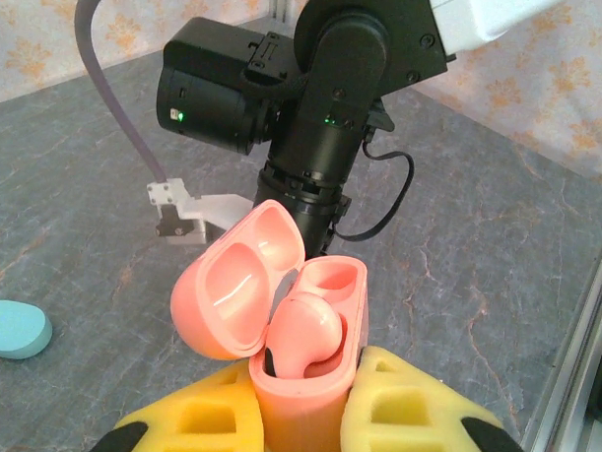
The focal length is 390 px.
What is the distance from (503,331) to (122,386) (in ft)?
1.169

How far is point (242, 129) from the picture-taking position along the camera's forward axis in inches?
9.02

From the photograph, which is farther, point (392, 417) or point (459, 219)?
point (459, 219)

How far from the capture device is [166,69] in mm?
221

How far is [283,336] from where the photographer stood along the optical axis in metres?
0.075

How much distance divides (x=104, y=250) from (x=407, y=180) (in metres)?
0.358

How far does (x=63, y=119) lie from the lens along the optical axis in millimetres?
506

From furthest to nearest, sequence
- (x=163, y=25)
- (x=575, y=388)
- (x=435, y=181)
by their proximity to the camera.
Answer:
1. (x=163, y=25)
2. (x=435, y=181)
3. (x=575, y=388)

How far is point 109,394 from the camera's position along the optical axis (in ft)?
0.987

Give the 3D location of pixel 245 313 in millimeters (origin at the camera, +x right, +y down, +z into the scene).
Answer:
(-12, 18, 81)

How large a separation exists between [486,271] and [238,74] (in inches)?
13.91

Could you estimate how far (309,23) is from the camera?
180 mm

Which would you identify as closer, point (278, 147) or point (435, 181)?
point (278, 147)

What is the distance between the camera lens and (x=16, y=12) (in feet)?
1.599

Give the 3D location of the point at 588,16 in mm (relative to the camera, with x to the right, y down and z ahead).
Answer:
(387, -282, 523)

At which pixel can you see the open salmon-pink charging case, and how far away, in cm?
(304, 399), 6.8 cm

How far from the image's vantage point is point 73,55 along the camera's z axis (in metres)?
0.564

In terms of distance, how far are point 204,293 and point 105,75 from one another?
0.633 metres
